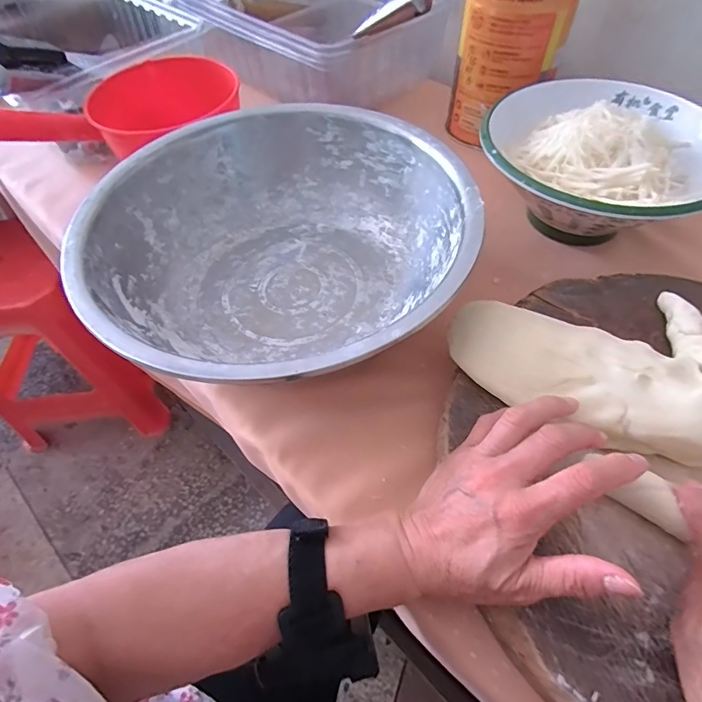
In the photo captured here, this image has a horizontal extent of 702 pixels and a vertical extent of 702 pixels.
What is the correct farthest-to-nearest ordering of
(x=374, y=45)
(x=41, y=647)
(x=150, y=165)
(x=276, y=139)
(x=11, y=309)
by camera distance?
(x=11, y=309)
(x=374, y=45)
(x=276, y=139)
(x=150, y=165)
(x=41, y=647)

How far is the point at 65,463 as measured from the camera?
1.116 m

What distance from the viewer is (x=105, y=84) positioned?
534 mm

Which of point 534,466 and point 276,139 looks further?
point 276,139

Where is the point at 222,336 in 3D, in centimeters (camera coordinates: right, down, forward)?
(-12.5, -1.4, 42.4)

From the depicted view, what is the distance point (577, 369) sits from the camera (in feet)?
1.001

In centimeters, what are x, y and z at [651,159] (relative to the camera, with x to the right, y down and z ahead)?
(27.4, -17.5, 39.8)

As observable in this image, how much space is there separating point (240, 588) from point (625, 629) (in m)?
0.216

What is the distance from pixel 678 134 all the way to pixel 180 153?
522 mm

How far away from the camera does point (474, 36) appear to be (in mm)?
509

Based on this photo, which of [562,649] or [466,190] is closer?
[562,649]

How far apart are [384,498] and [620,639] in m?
0.159

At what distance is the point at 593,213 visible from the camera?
1.234ft

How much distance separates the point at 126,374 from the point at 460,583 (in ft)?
3.304

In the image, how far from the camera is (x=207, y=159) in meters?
0.473

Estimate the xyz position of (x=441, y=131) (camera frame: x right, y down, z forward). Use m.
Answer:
(0.130, -0.316, 0.628)

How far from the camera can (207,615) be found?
23.0 centimetres

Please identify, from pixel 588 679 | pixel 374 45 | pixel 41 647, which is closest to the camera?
pixel 41 647

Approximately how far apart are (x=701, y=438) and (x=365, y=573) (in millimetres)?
229

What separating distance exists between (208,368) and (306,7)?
0.688 m

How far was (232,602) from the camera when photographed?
0.767 feet

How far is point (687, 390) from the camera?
28.5 cm
